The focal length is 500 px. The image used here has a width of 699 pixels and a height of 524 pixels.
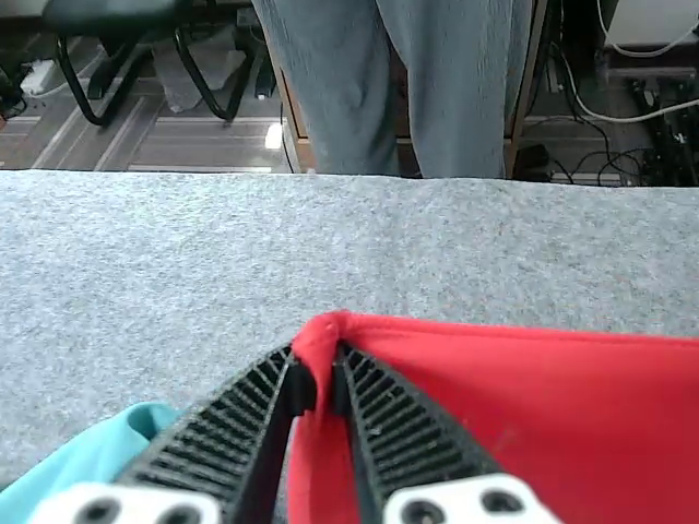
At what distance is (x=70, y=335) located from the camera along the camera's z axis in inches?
13.02

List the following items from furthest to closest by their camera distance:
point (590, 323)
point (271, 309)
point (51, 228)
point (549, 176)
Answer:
point (549, 176) > point (51, 228) > point (271, 309) > point (590, 323)

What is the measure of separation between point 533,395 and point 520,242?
0.210 m

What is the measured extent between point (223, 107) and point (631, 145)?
3.821 feet

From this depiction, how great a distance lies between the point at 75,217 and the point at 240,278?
0.514 feet

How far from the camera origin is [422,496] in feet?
0.240

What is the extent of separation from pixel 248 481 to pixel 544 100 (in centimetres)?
151.8

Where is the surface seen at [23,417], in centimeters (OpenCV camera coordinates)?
(-19.1, 9.6, 30.1)

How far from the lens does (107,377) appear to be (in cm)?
31.0

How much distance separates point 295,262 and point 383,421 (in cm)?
25.0

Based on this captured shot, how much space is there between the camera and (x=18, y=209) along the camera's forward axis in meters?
0.406

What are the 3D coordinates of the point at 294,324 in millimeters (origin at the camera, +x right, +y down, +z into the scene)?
(-28, 42, 313)

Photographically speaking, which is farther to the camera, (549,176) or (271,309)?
(549,176)

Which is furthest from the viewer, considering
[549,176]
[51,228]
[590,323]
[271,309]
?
[549,176]

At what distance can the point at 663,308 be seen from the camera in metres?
0.289

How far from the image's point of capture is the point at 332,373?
0.401 feet

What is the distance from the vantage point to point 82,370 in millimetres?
315

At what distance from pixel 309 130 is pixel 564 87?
93.5 cm

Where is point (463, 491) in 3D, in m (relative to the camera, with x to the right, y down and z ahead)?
(0.019, 0.035, 0.074)

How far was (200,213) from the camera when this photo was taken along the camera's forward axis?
0.378 metres

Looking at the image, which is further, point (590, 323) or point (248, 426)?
point (590, 323)

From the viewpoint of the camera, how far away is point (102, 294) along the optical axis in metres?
0.347

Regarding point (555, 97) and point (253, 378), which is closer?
point (253, 378)
